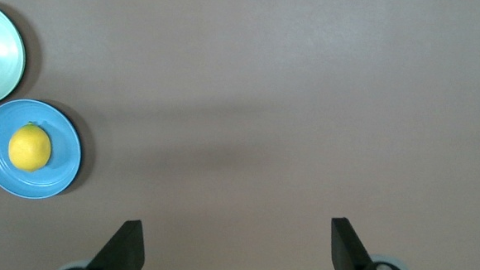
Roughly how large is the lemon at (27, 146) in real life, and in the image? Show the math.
Actual size ≈ 7.6 cm
Opposite edges: (14, 133), (45, 164)
Size in the image = √((45 − 14)² + (164 − 133)²) = 44 px
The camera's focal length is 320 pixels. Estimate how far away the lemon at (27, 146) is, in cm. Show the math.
Depth = focal length × actual size ÷ size in the image = 320 × 7.6 ÷ 44 = 55.3 cm
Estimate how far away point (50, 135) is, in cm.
61.5
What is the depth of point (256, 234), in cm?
64.4
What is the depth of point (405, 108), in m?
0.599
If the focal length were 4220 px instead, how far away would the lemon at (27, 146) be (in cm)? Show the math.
Depth = focal length × actual size ÷ size in the image = 4220 × 7.6 ÷ 44 = 728.9 cm
